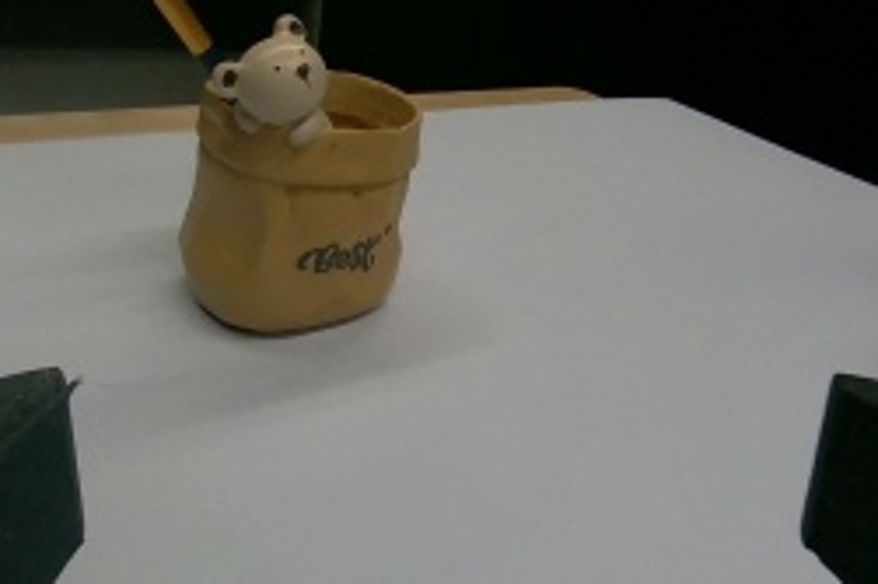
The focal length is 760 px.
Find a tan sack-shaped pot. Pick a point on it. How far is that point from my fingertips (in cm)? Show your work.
Where the fingertips would meet: pixel (433, 411), depth ≈ 11.4 cm
Tan sack-shaped pot: pixel (292, 246), depth ≈ 25.6 cm
Forward = object depth - fingertip depth = 25.6 - 11.4 = 14.2 cm
Right of the fingertips ≈ -3.5 cm
Down from the fingertips ≈ -4.6 cm
Total distance = sqrt(forward^2 + right^2 + down^2) = sqrt(14.2^2 + (-3.5)^2 + (-4.6)^2) = 15.3 cm
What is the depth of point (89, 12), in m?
1.56
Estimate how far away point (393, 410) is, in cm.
25.3
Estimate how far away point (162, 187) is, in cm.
37.1
